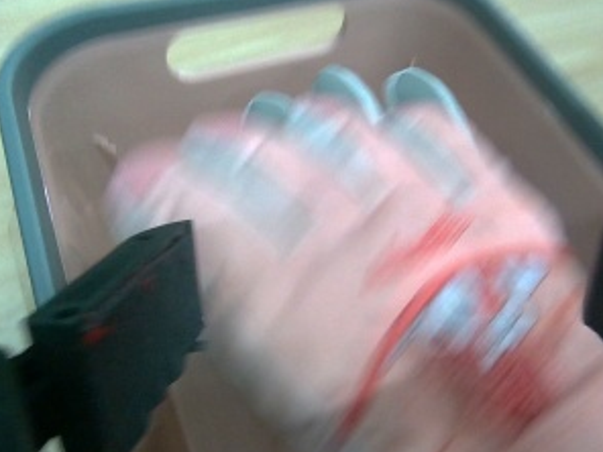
Distance of the pink rubber-patched work glove at 369,292 from the lens?
Approx. 0.121 m
Need the closer of the spot at pixel 475,192 and the spot at pixel 500,430 to the camera.
The spot at pixel 500,430
Give me the range from the camera to the grey-rimmed pink plastic bin at 17,170.
Approx. 0.135 m
In three-dimensional space, how far apart are the pink rubber-patched work glove at 369,292 and the grey-rimmed pink plastic bin at 17,170?
Approx. 0.106 m
In the actual world, the spot at pixel 475,192 is how far from the spot at pixel 412,216?
Approx. 0.023 m
I need the actual distance from the spot at pixel 261,233 to the spot at pixel 508,314, not the on-screen one.
Approx. 0.074 m
